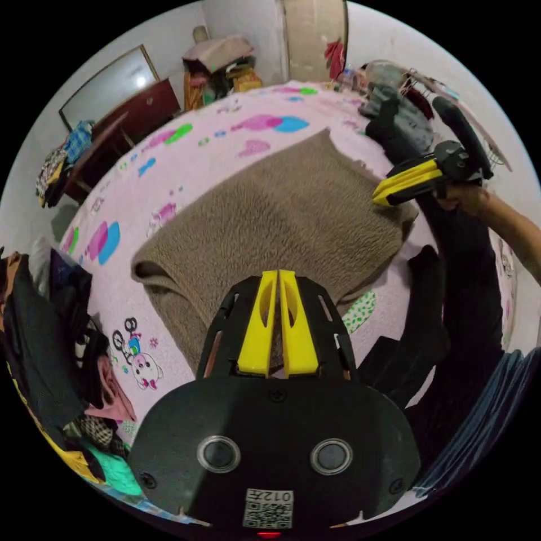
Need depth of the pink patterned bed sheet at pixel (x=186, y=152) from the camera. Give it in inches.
13.9 inches.
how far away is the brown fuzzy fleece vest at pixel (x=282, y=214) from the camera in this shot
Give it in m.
0.228 meters.
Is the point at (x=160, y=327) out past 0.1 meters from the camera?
Yes.
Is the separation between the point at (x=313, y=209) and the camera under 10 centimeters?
No.
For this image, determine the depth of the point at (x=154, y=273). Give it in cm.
22.4 centimeters.
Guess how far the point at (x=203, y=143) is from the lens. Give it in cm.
35.5 centimeters.
